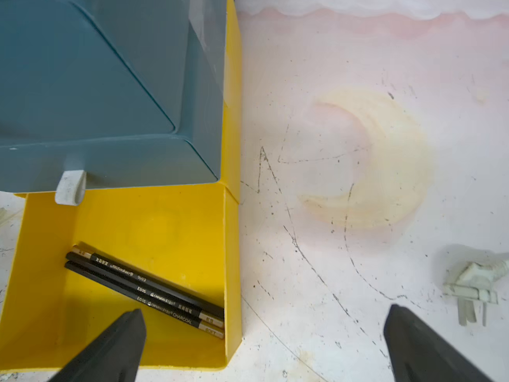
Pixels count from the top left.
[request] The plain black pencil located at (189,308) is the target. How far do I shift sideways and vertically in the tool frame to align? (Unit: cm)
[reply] 6.9 cm left, then 12.4 cm down
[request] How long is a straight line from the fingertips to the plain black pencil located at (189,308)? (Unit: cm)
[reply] approx. 17.5 cm
